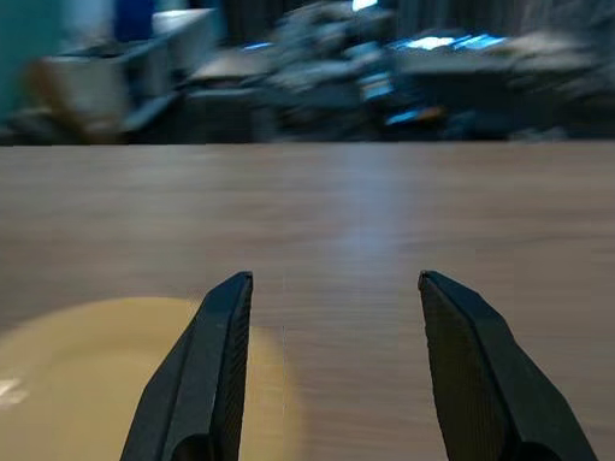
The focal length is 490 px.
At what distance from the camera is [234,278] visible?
0.10m

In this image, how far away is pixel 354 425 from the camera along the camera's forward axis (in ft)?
0.81

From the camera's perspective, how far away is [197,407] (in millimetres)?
68

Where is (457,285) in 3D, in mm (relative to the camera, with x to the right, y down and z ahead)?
(30, 11, 98)

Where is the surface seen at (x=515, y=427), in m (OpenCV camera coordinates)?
(0.029, 0.027, 0.069)

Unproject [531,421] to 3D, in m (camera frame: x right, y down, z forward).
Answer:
(0.031, 0.027, 0.070)

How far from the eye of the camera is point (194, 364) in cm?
7.5

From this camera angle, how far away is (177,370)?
2.96 inches

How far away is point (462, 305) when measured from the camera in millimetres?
89

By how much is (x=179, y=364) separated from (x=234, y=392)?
0.035ft

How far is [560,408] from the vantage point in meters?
0.07

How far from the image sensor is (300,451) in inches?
9.19

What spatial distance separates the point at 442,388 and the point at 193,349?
1.95 inches

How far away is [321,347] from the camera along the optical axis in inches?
11.74
